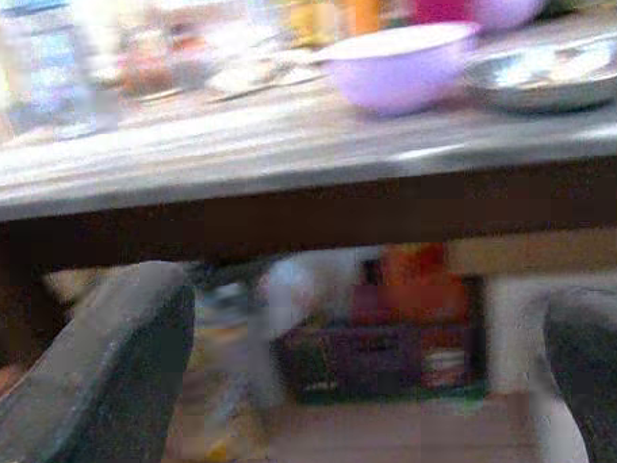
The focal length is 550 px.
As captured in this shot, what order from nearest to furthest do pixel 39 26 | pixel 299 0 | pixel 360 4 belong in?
pixel 39 26, pixel 360 4, pixel 299 0

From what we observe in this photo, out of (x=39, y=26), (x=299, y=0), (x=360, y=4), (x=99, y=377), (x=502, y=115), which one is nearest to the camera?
(x=99, y=377)

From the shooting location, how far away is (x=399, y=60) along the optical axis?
46.8cm

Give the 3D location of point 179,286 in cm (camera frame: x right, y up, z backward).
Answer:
(-2.1, -0.9, -9.3)

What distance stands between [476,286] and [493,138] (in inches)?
25.58

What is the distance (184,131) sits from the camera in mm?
629

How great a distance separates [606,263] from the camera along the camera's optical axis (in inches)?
37.52

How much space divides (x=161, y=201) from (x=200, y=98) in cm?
34.2

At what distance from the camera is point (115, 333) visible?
7.2cm

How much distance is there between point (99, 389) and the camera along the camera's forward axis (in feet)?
0.210

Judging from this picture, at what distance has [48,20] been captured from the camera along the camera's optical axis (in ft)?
2.104

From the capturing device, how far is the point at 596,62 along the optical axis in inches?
19.70

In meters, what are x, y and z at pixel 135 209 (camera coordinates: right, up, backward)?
(-0.153, 0.019, -0.501)

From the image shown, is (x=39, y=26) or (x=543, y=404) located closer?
(x=39, y=26)

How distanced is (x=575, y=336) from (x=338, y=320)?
1.036 metres

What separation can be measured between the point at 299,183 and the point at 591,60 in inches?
11.92

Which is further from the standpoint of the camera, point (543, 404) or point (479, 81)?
point (543, 404)

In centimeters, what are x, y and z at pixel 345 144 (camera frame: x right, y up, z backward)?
(3.2, 7.4, -47.6)

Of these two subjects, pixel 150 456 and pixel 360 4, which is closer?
pixel 150 456

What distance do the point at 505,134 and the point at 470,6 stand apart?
37.6 centimetres

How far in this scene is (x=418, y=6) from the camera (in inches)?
28.33

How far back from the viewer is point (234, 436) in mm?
1068

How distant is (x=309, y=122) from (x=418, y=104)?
11.5 cm
